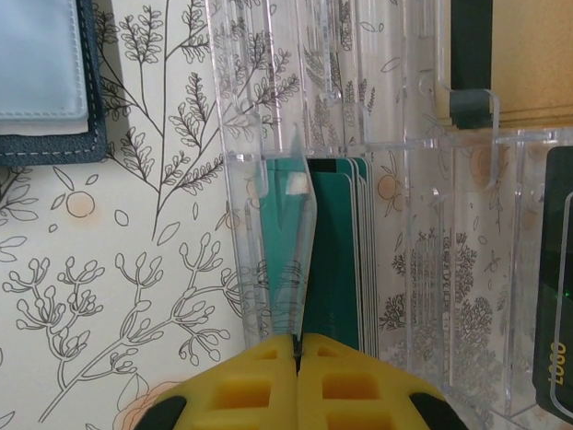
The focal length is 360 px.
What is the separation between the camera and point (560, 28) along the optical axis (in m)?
0.089

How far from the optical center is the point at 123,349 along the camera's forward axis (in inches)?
5.42

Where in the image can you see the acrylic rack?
(409, 171)

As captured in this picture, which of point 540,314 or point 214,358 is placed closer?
point 540,314

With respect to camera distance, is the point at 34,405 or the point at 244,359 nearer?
the point at 244,359

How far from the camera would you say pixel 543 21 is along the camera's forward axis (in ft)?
0.297

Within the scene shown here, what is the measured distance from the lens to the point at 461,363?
0.695 ft

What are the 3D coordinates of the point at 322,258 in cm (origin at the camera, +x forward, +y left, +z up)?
(11.7, -1.2, -1.4)

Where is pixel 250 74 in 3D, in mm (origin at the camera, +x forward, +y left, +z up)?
(139, 14, 54)

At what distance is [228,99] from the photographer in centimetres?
13.8

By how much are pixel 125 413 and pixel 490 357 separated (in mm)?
208

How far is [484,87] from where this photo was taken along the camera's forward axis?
0.104 meters

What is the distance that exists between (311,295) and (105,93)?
0.324 feet

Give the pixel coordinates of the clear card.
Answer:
[295, 263]

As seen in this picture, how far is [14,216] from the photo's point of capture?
0.118 m

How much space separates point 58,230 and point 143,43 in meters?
0.071

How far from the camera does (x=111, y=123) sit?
0.408ft

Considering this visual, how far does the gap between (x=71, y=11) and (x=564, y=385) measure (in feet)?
0.639

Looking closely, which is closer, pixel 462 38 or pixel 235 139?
pixel 462 38

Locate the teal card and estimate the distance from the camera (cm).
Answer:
(337, 236), 10.9 cm
